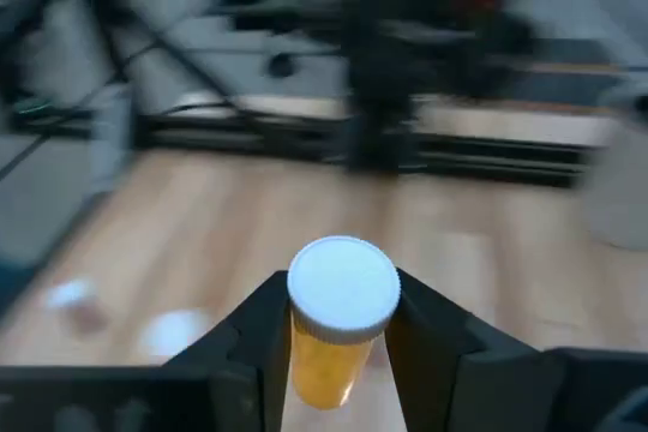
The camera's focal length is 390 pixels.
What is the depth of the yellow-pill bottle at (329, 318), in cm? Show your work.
Real span ≈ 2.1 cm
Opposite edges: (290, 297), (372, 341)
Apparent span = √((372 - 290)² + (341 - 297)²) = 93 px
Depth = focal length · real span / apparent span = 390 · 2.1 / 93 = 8.8 cm
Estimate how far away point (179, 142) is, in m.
0.61
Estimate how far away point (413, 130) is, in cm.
51.5
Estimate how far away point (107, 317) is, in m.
0.41
